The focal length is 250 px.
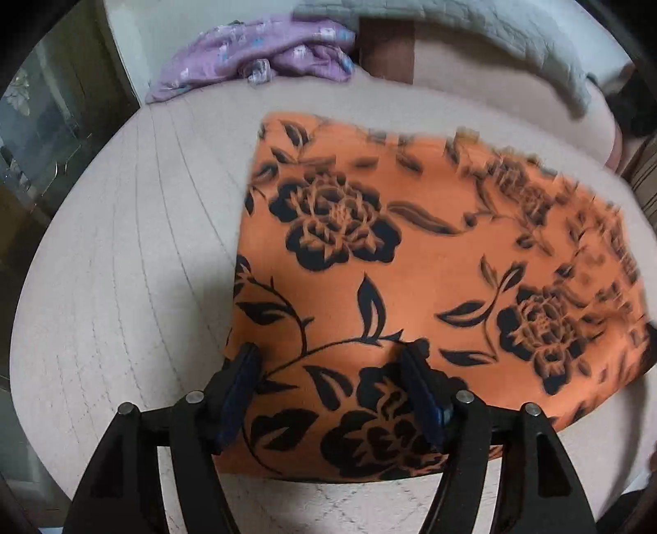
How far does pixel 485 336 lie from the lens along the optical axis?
0.386 ft

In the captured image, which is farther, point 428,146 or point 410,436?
point 428,146

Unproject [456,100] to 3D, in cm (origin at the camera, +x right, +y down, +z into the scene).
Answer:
(23.8, -33.6, 33.2)

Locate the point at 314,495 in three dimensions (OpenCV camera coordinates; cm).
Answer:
(-0.8, 12.6, 10.9)

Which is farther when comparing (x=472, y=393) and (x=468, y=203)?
(x=468, y=203)

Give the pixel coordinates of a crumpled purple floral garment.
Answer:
(254, 57)

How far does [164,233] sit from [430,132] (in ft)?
1.059

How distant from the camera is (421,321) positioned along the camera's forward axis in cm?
12.1

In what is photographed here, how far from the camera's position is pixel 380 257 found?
0.134m

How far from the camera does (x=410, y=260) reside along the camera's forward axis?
0.134 metres

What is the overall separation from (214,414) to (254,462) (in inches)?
1.82

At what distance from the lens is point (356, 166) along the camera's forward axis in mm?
165

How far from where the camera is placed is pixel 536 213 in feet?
0.529

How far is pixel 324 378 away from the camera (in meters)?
0.107

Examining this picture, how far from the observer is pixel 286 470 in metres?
0.089

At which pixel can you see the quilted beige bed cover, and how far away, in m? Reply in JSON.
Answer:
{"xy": [123, 266], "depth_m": 0.178}

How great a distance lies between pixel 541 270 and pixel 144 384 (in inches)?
11.90

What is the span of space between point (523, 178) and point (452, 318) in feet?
0.597

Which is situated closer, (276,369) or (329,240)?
(276,369)

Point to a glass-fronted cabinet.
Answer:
(45, 135)
